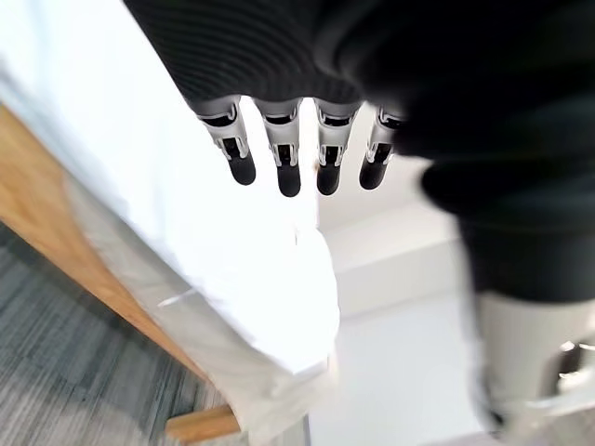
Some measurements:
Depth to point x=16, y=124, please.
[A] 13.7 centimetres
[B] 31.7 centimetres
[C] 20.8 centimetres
B
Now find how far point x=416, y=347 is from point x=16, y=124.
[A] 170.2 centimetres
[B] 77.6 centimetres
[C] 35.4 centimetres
A
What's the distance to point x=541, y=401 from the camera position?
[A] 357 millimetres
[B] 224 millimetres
B
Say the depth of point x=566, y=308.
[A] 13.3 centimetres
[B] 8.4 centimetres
A
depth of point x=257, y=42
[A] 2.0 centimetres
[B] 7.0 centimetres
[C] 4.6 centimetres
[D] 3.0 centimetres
B
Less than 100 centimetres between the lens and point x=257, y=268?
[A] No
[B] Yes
B
